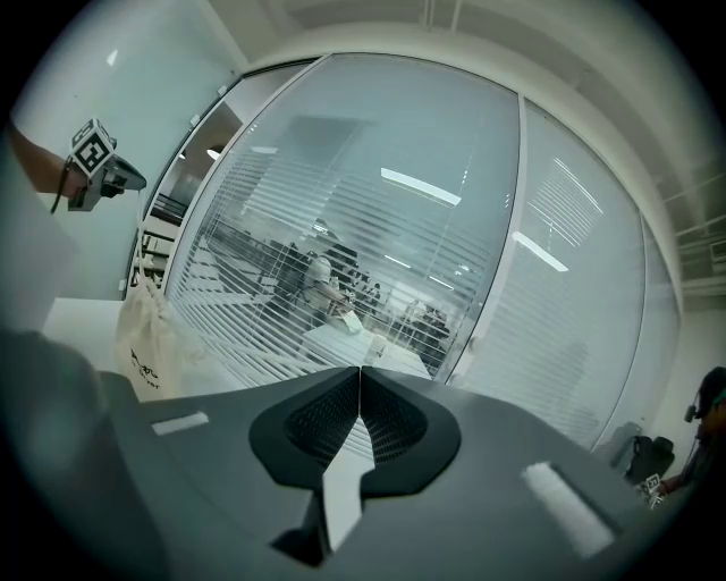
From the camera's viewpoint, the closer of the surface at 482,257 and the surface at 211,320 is the surface at 482,257.
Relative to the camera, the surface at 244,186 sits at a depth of fifty centimetres.
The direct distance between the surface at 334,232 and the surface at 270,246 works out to twenty centimetres.
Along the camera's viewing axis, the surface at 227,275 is forty-eight centimetres out.
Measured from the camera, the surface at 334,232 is forty-four centimetres away.
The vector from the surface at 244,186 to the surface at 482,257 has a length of seventy-nine centimetres.
